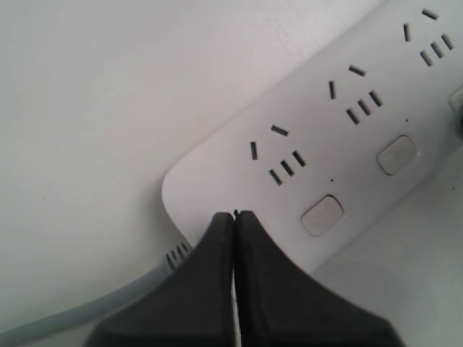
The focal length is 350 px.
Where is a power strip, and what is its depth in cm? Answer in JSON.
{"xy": [338, 142], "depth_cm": 15.2}
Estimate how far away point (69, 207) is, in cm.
16.0
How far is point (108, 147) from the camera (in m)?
0.163
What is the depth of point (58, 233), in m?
0.159
